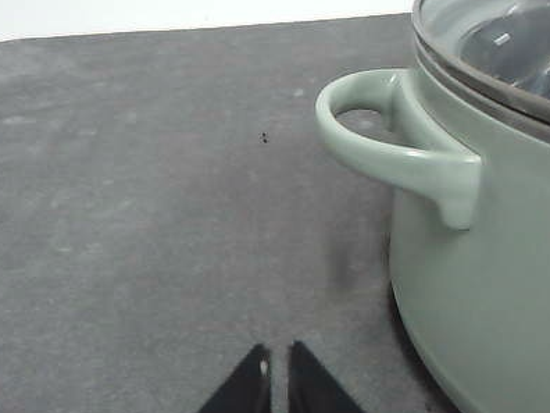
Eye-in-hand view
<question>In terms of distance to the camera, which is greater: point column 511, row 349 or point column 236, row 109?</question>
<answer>point column 236, row 109</answer>
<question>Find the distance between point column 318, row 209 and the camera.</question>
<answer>15.4 in</answer>
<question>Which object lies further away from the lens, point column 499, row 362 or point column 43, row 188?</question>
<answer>point column 43, row 188</answer>
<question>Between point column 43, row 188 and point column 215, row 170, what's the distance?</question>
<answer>4.7 in</answer>
